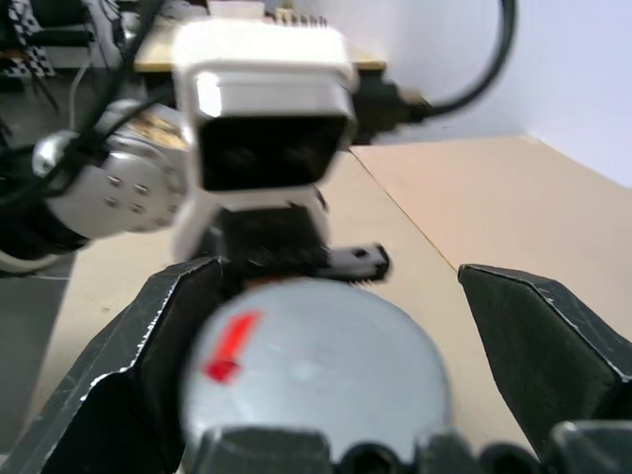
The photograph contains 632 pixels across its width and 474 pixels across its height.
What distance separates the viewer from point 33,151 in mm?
202

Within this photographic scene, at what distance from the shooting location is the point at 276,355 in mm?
75

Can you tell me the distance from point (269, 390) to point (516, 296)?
2.04 inches

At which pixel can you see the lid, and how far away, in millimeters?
(317, 379), 72 millimeters

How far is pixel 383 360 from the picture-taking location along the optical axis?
77mm

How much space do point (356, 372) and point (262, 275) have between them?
0.061 metres

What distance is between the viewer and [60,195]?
0.178m

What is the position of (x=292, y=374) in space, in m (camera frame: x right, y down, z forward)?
(-0.003, 0.026, 0.072)

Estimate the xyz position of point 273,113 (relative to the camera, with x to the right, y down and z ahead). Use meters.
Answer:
(-0.009, -0.030, 0.097)

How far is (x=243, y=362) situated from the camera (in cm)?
7.4

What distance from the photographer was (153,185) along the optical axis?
196 mm

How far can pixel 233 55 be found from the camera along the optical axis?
9.5 centimetres

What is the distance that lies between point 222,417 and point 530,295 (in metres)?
0.060

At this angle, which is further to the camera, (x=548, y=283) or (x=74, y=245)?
(x=74, y=245)

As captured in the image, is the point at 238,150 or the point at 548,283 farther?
the point at 238,150

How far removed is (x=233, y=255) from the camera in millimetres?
127
